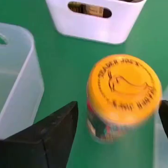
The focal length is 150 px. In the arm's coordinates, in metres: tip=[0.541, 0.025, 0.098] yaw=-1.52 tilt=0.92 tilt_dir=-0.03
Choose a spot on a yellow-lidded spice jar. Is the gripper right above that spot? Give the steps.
Yellow-lidded spice jar: pixel (124, 95)
Going straight down, the gripper lands at: (117, 109)
Gap right in the image: about 0.001 m
Gap up in the image: about 0.001 m
Image right, in the arm's axes = (cos(yaw), sin(yaw)) = (cos(-1.52), sin(-1.52)) = (0.051, -0.999)
Image up, in the arm's axes = (-sin(yaw), cos(yaw)) = (0.999, 0.051)
Move = gap right * image right + gap up * image up = 0.001 * (0.051, -0.999) + 0.001 * (0.999, 0.051) = (0.001, -0.001) m
Goal = tip + move = (0.541, 0.025) + (0.001, -0.001) = (0.542, 0.024) m
Distance to move = sqrt(0.001^2 + (-0.001)^2) = 0.001 m
Lined up (within 0.02 m)? 0.001 < 0.02, so yes
